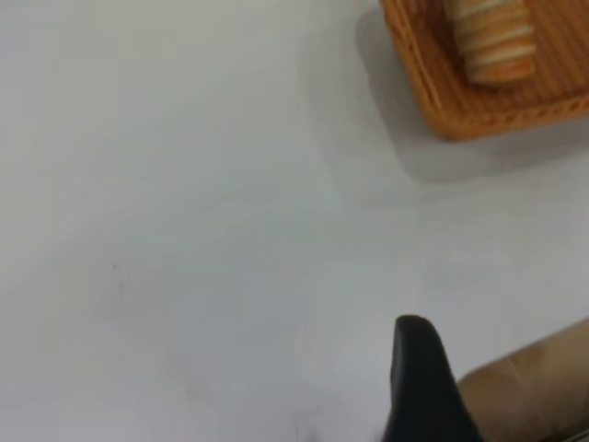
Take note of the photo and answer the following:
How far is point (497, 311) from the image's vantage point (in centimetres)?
46.6

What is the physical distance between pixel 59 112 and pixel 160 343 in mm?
249

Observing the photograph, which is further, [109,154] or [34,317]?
[109,154]

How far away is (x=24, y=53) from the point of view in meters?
0.571

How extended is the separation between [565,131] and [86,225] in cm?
43.9

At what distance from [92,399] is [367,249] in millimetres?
258

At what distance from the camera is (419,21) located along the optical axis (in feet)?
1.796

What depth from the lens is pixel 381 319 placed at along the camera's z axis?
468 mm

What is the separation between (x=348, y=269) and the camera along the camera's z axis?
1.585ft

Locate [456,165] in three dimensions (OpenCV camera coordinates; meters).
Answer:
(0.141, -0.056, 0.510)

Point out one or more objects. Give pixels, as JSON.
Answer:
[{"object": "basket", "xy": [459, 110]}]

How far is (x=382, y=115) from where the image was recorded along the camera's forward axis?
53.0 cm

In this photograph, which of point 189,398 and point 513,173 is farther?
point 513,173

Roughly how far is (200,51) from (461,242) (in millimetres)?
313

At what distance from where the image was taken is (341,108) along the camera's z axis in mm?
535

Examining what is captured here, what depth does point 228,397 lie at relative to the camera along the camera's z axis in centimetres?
45.4

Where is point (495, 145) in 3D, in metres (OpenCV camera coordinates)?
(0.176, -0.075, 0.514)

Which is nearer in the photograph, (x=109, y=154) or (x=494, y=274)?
(x=494, y=274)
